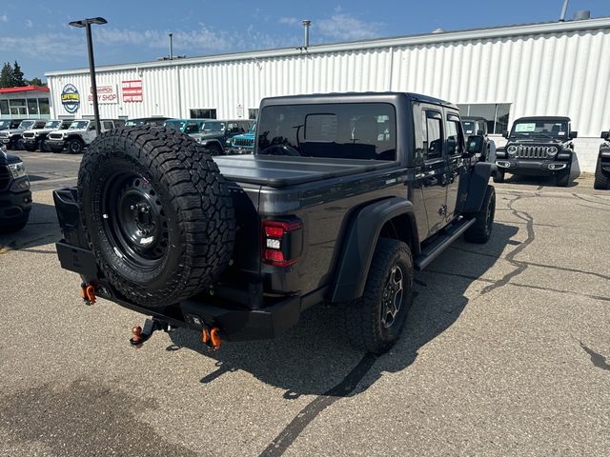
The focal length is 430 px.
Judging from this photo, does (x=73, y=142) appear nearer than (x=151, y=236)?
No

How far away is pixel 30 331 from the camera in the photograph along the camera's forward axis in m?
3.53

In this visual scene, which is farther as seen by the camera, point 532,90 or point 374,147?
point 532,90

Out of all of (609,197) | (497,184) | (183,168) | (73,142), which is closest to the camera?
(183,168)

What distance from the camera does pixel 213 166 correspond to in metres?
2.22

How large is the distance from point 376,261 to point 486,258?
3.20 metres

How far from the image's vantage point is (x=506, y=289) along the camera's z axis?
177 inches

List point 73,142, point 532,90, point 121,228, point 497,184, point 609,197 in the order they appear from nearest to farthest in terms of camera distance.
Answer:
point 121,228
point 609,197
point 497,184
point 532,90
point 73,142

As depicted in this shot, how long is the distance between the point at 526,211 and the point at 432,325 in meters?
6.28

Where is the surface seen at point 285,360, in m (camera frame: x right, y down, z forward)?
(-0.14, 0.95, 3.12)

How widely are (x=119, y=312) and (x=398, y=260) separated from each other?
8.18 feet

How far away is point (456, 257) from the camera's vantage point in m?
5.60

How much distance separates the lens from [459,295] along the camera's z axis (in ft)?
14.2

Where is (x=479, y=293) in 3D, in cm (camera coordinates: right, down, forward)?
(177, 66, 439)

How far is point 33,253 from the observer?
18.3 ft

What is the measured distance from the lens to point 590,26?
14.5 m

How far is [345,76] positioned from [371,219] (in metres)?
17.8

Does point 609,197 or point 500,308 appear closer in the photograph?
point 500,308

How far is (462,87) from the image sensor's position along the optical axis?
16922 millimetres

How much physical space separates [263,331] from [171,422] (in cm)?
80

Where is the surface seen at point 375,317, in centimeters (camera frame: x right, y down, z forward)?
(48, 61, 297)

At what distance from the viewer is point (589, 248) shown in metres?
6.11

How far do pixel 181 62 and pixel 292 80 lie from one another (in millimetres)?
7755
